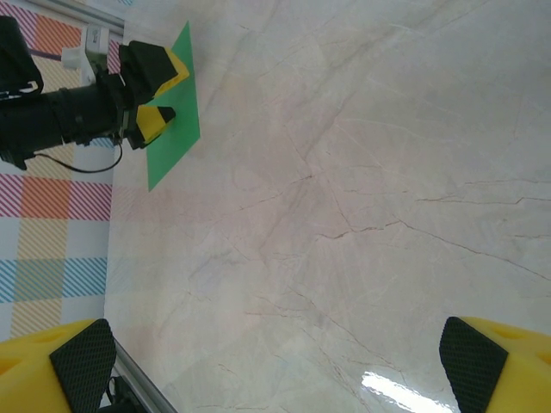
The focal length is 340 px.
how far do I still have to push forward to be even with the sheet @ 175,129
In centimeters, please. About 41.8 cm.
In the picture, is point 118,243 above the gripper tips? Yes.
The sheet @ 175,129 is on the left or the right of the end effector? Left.
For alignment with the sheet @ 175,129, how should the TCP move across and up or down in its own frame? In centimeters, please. Left: 14.2 cm, then down: 4.1 cm.
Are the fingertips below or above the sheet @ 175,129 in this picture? Below.
